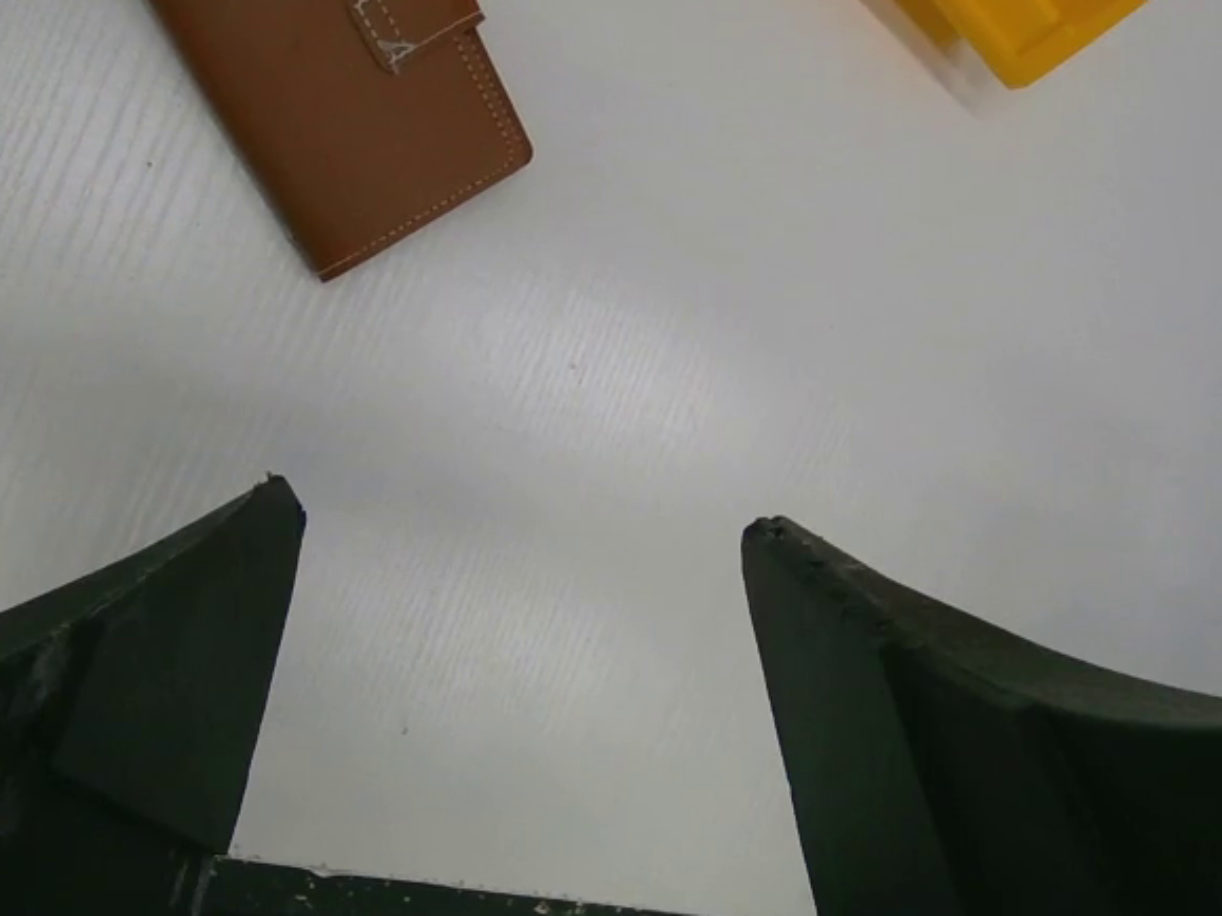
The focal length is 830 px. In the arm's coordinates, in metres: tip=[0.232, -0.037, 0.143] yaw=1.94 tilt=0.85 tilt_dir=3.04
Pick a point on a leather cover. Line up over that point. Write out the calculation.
Leather cover: at (323, 26)
Where the gripper would land: (347, 438)
Error right in the picture ≈ -0.007 m
Error up in the picture ≈ 0.117 m
Picture right, in the arm's axes = (cos(yaw), sin(yaw)) = (cos(1.94), sin(1.94)) = (-0.361, 0.933)
Picture up, in the arm's axes = (-sin(yaw), cos(yaw)) = (-0.933, -0.361)
Move = error right × picture right + error up × picture up = -0.007 × (-0.361, 0.933) + 0.117 × (-0.933, -0.361) = (-0.107, -0.049) m
Goal = tip + move = (0.232, -0.037) + (-0.107, -0.049) = (0.125, -0.086) m
Distance to move = √((-0.107)² + (-0.049)²) = 0.118 m
Lined up already (within 0.02 m)? 0.118 ≥ 0.02, so no
